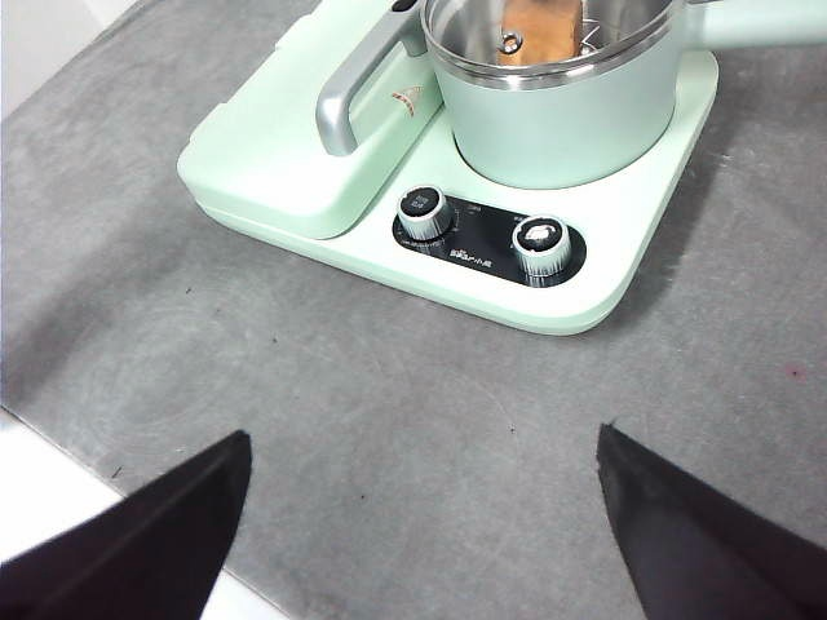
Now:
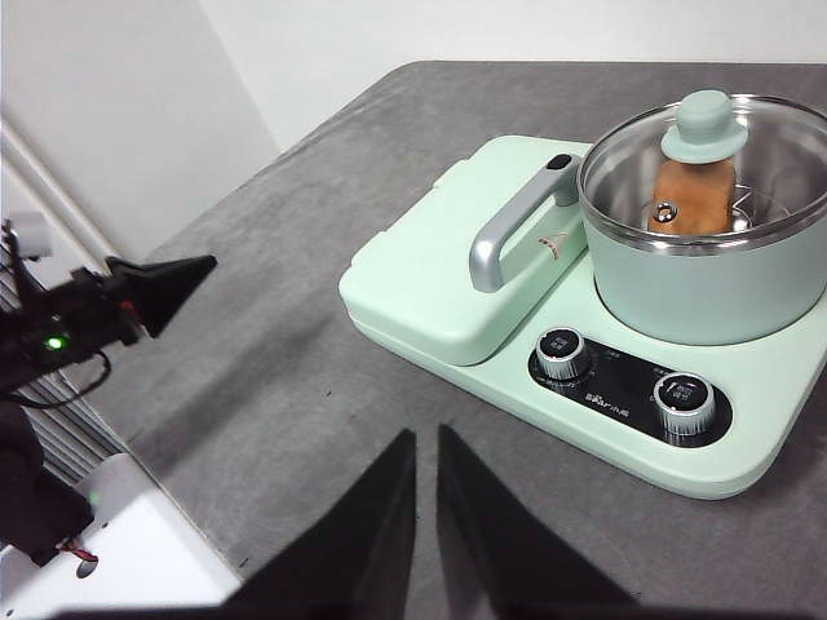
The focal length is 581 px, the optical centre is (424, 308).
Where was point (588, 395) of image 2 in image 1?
[452, 252]
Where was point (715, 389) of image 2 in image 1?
[569, 228]
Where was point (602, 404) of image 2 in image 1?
[466, 259]
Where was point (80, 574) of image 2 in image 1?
out of view
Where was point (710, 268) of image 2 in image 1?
[559, 99]
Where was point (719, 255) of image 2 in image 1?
[567, 84]
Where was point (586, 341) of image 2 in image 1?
[447, 198]
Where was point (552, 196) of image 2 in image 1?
[401, 44]
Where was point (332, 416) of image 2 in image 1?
[195, 313]
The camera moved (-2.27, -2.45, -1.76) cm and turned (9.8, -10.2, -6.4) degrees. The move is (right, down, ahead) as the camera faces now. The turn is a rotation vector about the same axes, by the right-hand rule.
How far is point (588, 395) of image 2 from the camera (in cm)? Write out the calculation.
Same point in image 1: (452, 252)
Lens distortion: small
With the camera's turn undone = (452, 252) rotated by (-9.8, 10.2, 6.4) degrees = (558, 361)
Disparity in y = 361 - 395 = -34 px
Pixels from centre = 361 - 308 = 53 px
Depth = (focal length * move down - pixels from centre * move ahead) / disparity = (581 * (-2.45) - 53 * (-1.76)) / (-34) = (-1423.45 - (-93.28)) / (-34) = -1330.17 / (-34) = 39.1 cm
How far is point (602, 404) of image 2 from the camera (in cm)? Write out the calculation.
Same point in image 1: (466, 259)
Lens distortion: small
With the camera's turn undone = (466, 259) rotated by (-9.8, 10.2, 6.4) degrees = (572, 370)
Disparity in y = 370 - 404 = -34 px
Pixels from centre = 370 - 308 = 62 px
Depth = (focal length * move down - pixels from centre * move ahead) / disparity = (581 * (-2.45) - 62 * (-1.76)) / (-34) = (-1423.45 - (-109.12)) / (-34) = -1314.33 / (-34) = 38.7 cm
